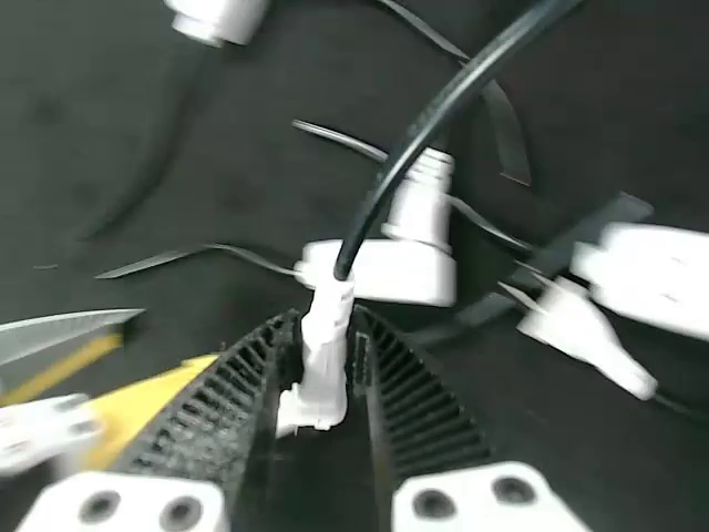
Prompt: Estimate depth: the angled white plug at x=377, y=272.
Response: 0.192 metres

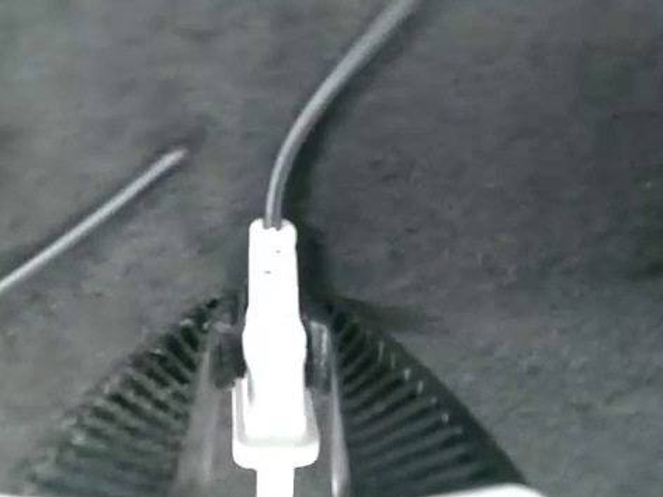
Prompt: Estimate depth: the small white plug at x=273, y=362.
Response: 0.114 metres

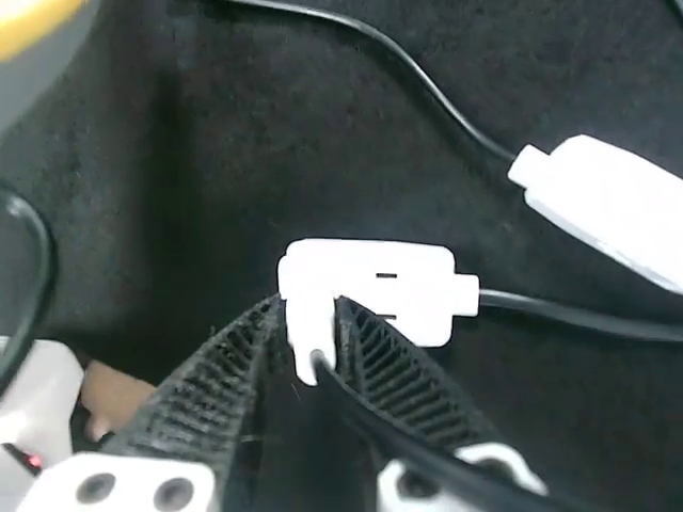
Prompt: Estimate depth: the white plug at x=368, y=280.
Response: 0.133 metres

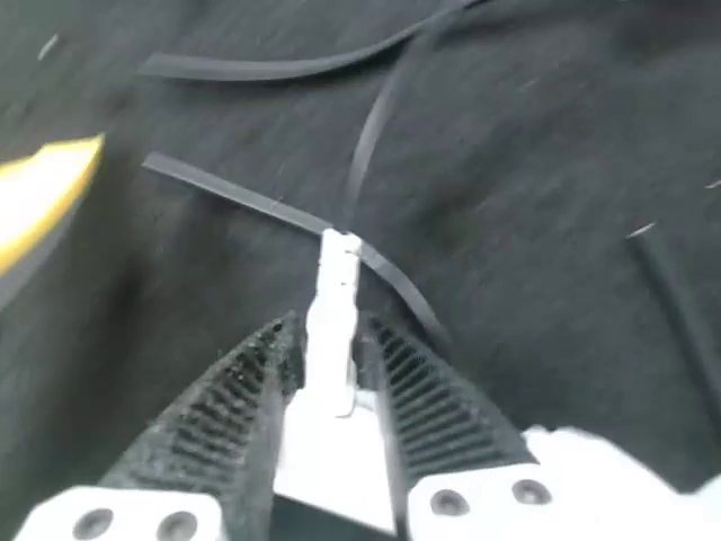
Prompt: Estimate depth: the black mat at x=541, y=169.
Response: 0.144 metres

